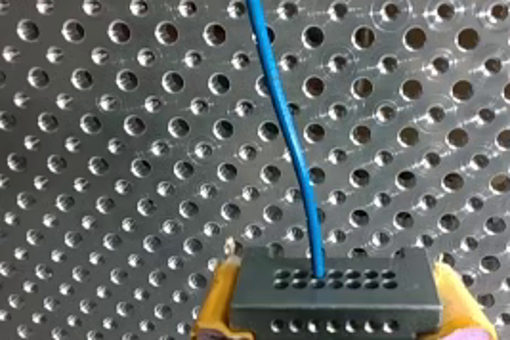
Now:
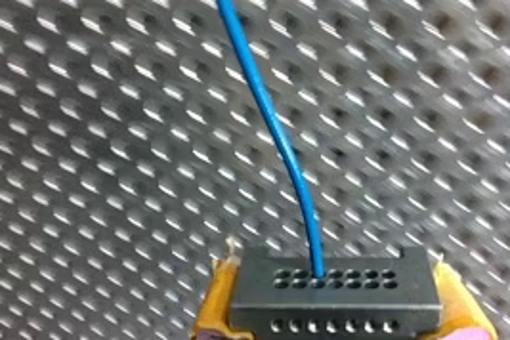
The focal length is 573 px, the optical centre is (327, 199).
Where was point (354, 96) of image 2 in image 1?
[424, 204]
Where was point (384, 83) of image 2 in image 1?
[455, 193]
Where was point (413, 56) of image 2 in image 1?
[484, 170]
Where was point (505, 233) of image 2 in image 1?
out of view
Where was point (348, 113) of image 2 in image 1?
[417, 219]
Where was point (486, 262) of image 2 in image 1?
out of view
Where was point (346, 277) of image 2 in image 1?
on the gripper
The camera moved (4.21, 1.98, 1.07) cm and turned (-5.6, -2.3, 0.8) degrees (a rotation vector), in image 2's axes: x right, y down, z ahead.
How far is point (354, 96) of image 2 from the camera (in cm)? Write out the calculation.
In image 1: (424, 204)
Lens distortion: small
With the camera's turn undone = (424, 204) rotated by (5.6, 2.3, -0.8) degrees = (448, 146)
Shift in x = 448 - 354 = 94 px
Pixels from centre = 448 - 327 = 121 px
Depth = (focal length * move right - pixels from centre * move ahead) / shift = (573 * 4.21 - 121 * 1.07) / 94 = (2412.33 - 129.47) / 94 = 2282.86 / 94 = 24.3 cm
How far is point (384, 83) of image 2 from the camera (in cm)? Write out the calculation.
In image 1: (455, 193)
Lens distortion: small
With the camera's turn undone = (455, 193) rotated by (5.6, 2.3, -0.8) degrees = (480, 134)
Shift in x = 480 - 384 = 96 px
Pixels from centre = 480 - 327 = 153 px
Depth = (focal length * move right - pixels from centre * move ahead) / shift = (573 * 4.21 - 153 * 1.07) / 96 = (2412.33 - 163.71) / 96 = 2248.62 / 96 = 23.4 cm
